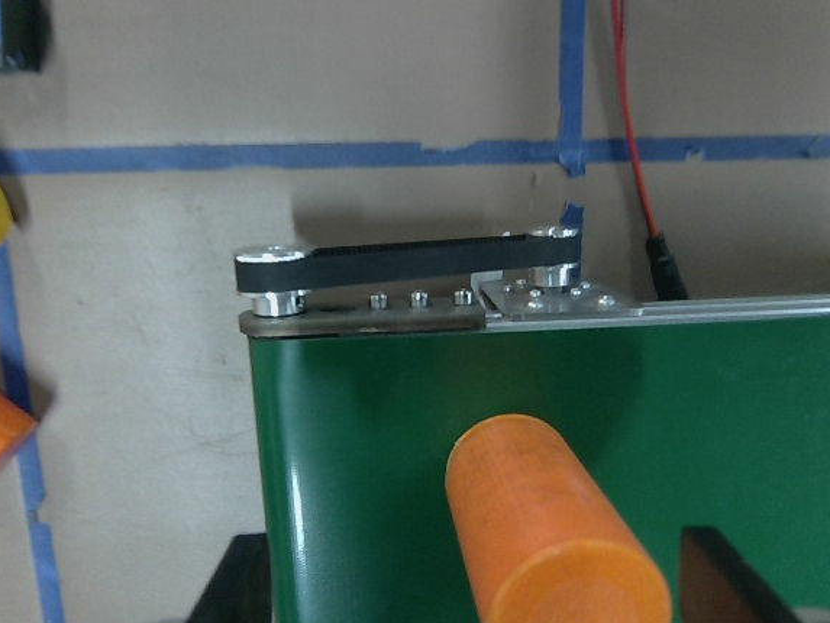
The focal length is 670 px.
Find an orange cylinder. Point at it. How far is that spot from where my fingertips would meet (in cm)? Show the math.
Where the fingertips would meet: at (468, 545), depth ≈ 16.0 cm
Orange cylinder: at (562, 577), depth ≈ 16.3 cm
Ahead = object depth − fingertip depth = 16.3 − 16.0 = 0.3 cm
Right of the fingertips ≈ 2.3 cm
Down from the fingertips ≈ 0.9 cm
Distance = √(ahead² + right² + down²) = √(0.3² + 2.3² + 0.9²) = 2.5 cm
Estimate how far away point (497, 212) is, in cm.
28.4
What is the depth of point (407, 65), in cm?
26.8
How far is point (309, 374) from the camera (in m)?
0.22
